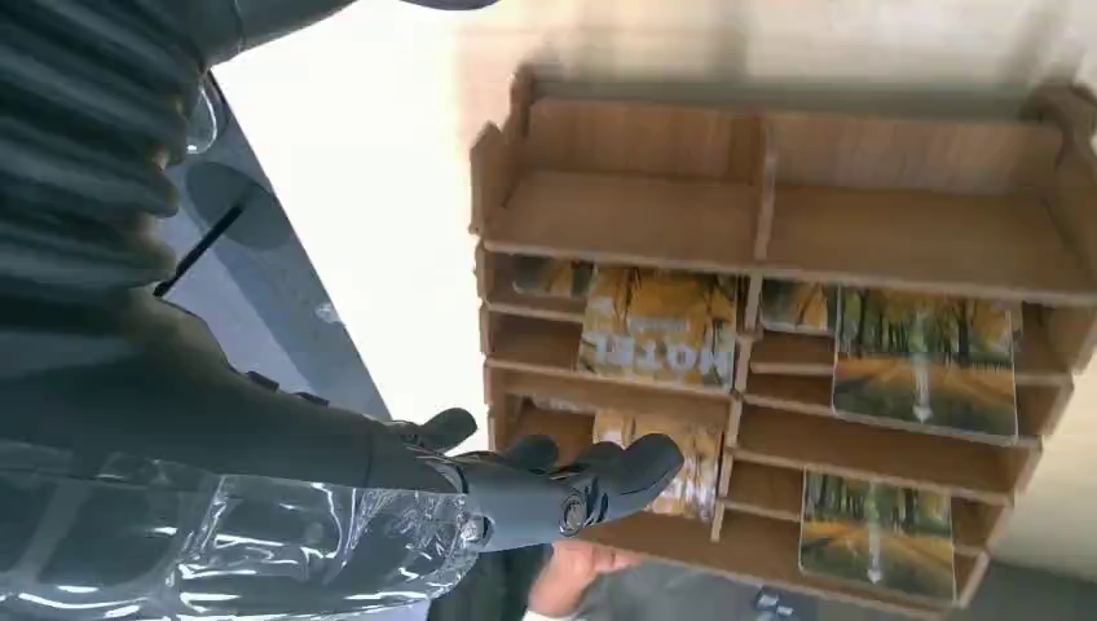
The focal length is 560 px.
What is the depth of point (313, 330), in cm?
174.5
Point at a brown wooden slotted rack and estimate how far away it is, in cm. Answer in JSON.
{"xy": [906, 149], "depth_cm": 20.1}
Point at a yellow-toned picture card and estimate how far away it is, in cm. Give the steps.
Location: (660, 329)
Opposite edges: (582, 321), (735, 334)
Apparent size = sqrt((735 - 582)^2 + (334 - 321)^2) = 154 px
Real size: about 5.5 cm
Distance from the camera = focal length * real size / apparent size = 560 * 5.5 / 154 = 20.0 cm
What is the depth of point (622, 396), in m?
0.241
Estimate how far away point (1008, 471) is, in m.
0.202
